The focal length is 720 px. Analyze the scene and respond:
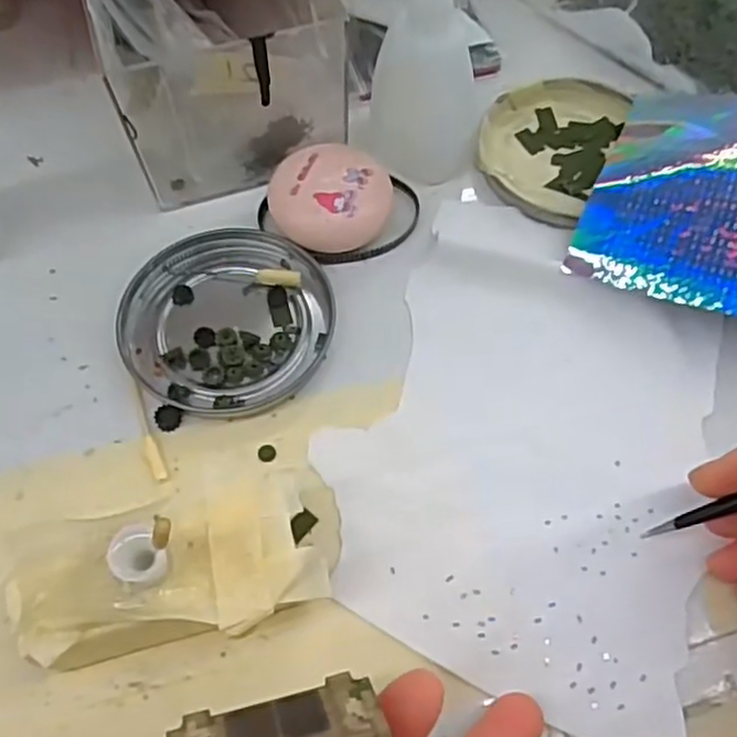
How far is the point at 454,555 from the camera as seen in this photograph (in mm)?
236

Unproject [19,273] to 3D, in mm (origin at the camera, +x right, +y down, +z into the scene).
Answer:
(-140, -38, 289)

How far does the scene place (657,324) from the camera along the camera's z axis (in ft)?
0.898

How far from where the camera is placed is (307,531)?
0.791 feet

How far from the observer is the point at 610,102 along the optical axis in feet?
1.069

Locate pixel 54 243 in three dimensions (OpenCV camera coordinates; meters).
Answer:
(-0.129, -0.052, 0.298)

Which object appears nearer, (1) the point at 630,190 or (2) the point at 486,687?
(2) the point at 486,687

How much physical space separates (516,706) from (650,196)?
0.634ft

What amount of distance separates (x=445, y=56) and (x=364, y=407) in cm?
13.8

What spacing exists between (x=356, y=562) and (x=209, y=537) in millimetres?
52

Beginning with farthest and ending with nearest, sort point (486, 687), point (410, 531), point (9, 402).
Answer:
point (9, 402), point (410, 531), point (486, 687)

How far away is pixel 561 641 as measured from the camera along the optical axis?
0.223 metres

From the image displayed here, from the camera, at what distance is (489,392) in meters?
0.262

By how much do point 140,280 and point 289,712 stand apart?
17.3cm

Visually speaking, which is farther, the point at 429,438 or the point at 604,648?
the point at 429,438

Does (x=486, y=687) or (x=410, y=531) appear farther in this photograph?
(x=410, y=531)

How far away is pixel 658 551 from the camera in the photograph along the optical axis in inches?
9.31

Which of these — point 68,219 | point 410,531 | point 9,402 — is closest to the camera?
point 410,531

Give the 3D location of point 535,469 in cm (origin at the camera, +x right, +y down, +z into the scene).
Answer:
(5.8, 3.5, 25.0)

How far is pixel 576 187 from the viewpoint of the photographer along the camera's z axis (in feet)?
1.011

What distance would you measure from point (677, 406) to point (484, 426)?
2.78 inches

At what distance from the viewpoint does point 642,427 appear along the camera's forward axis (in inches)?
10.08

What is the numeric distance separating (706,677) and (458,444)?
104 millimetres
